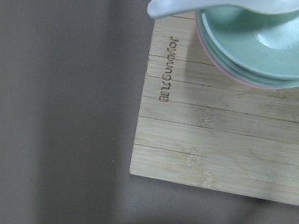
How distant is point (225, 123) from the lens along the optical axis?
0.362 metres

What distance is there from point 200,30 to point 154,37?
0.279 ft

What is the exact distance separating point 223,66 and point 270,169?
143mm

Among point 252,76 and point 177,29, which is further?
point 177,29

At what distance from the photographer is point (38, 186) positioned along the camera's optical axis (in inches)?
14.94

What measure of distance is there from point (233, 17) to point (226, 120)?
0.363 feet

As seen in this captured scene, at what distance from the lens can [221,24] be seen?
0.977 ft

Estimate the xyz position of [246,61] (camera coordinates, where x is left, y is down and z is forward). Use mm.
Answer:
(-83, -43, 290)

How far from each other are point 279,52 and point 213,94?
3.31 inches

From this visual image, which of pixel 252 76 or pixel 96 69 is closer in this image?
pixel 252 76

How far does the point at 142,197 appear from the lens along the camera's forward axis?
377 millimetres

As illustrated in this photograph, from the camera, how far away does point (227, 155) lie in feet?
1.192

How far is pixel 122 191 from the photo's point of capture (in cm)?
37.8

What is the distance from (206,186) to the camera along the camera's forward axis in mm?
365

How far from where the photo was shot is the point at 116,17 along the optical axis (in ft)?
1.218

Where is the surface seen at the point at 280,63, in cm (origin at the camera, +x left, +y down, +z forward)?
(-11.2, -4.1, 29.1)
